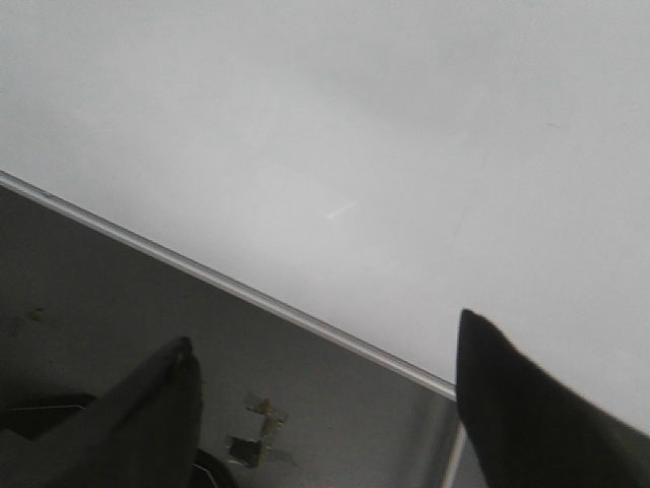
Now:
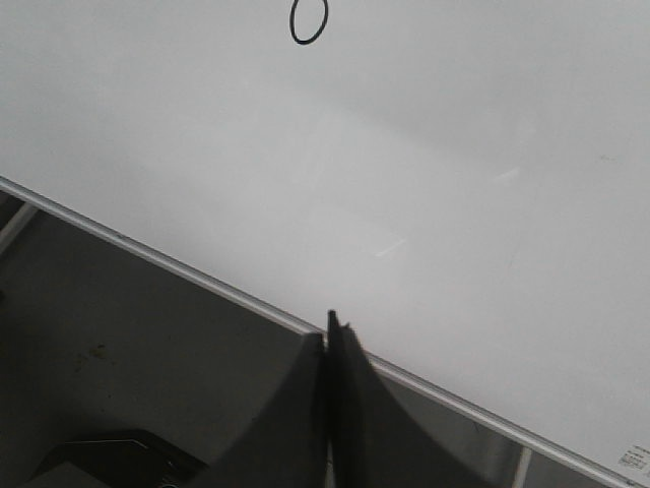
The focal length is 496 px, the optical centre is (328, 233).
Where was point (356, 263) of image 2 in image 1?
[302, 228]
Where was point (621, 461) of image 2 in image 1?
hidden
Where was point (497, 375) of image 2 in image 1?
[439, 337]
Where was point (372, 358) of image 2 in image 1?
[318, 322]
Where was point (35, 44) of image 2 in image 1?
out of view
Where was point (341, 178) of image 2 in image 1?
[286, 139]
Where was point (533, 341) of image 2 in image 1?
[474, 304]
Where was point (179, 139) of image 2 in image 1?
[109, 92]
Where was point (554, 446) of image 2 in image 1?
hidden
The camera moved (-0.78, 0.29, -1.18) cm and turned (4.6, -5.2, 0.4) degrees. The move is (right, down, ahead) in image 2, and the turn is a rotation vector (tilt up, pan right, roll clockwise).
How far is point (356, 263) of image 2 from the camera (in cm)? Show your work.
Match in image 1: (302, 228)
Lens distortion: small
Without the rotation = (302, 228) rotated by (-4.6, 5.2, -0.4) degrees = (347, 268)
Disparity in x = 347 − 356 = -9 px, too small to triangulate
Depth ≈ 41.3 cm
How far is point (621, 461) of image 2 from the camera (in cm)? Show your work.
Match in image 1: hidden, so can't triangulate
Depth ≈ 39.9 cm
